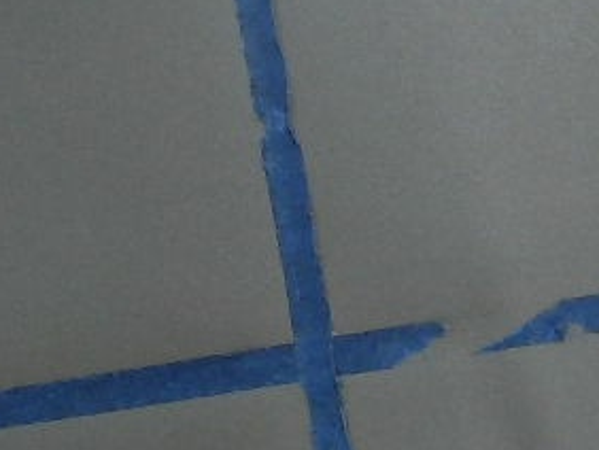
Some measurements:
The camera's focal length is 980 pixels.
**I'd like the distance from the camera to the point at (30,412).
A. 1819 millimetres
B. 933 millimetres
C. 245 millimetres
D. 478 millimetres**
C

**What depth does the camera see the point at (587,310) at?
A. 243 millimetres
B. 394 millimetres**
A

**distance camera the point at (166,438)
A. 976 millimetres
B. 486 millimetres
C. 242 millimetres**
C

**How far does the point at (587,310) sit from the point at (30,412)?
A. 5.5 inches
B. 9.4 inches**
A

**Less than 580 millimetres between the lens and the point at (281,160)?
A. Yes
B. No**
A

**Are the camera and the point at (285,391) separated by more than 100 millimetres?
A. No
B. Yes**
B

